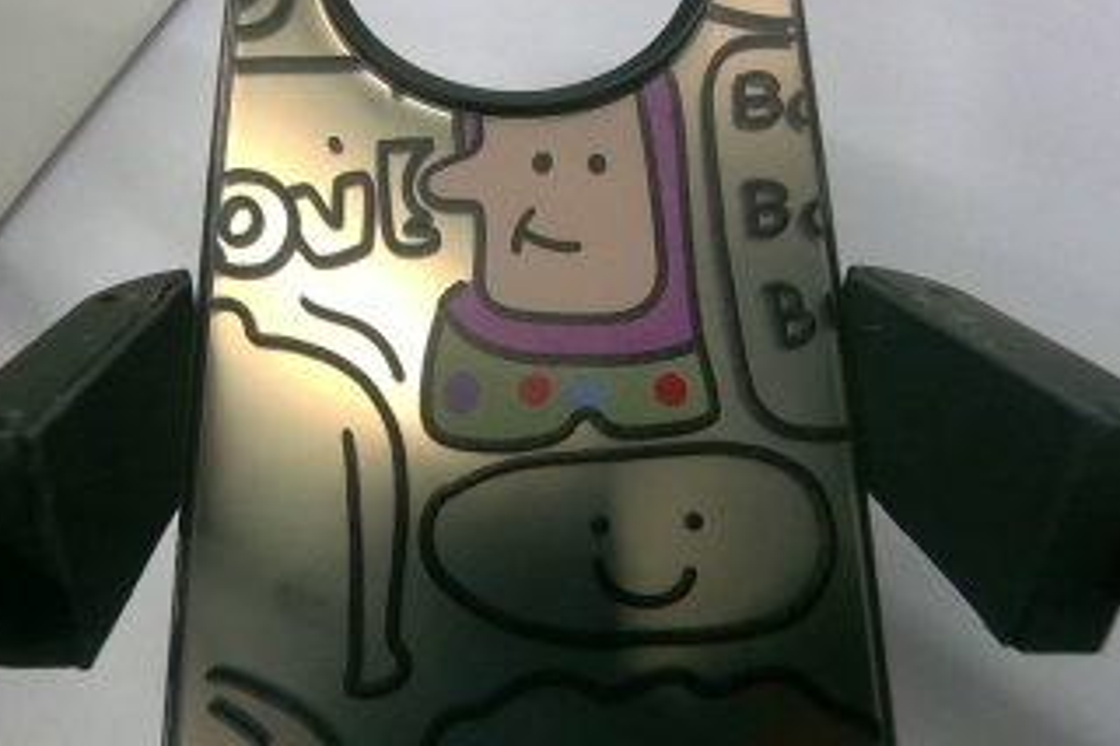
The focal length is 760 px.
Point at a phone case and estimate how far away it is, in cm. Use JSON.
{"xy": [526, 541], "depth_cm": 7.9}
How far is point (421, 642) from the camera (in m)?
0.079
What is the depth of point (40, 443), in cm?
6.2
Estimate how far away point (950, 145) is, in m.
0.143
